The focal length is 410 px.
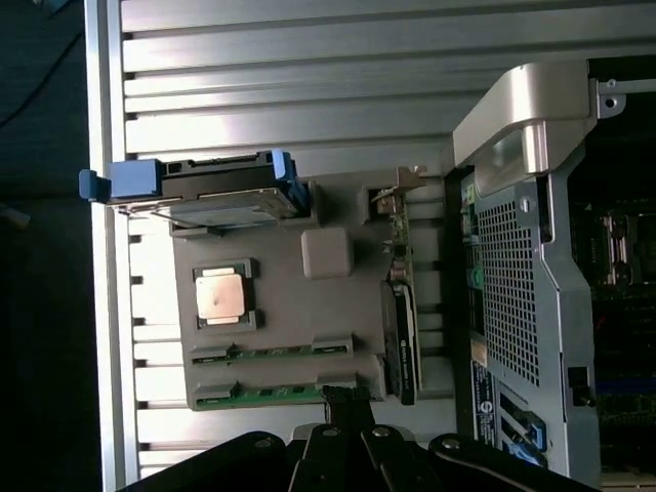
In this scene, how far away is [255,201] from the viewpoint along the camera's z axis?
10.03 inches

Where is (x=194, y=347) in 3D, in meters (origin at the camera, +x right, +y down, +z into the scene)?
(-0.124, 0.091, 0.376)

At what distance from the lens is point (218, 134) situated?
39.0 centimetres

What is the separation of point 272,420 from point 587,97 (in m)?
0.348

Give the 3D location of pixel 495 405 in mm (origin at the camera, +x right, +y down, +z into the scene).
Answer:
(148, 136, 351)

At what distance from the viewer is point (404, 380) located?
296 millimetres

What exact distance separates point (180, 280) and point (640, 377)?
41.7 centimetres

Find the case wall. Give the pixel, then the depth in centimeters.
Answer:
(508, 297), 26.9 centimeters

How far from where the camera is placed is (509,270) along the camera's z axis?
0.265m

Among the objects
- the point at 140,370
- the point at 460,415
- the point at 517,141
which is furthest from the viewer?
the point at 140,370

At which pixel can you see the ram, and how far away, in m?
[274, 391], 0.363 m

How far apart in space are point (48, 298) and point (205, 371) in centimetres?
118.9

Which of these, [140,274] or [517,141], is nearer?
[517,141]

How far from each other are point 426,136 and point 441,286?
0.141 metres

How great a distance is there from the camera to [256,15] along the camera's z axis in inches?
15.45

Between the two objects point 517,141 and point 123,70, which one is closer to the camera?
point 517,141

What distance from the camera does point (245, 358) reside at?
0.360 meters

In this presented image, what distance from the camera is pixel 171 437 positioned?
38.3cm

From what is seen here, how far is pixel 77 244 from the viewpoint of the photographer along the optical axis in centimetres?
127.6
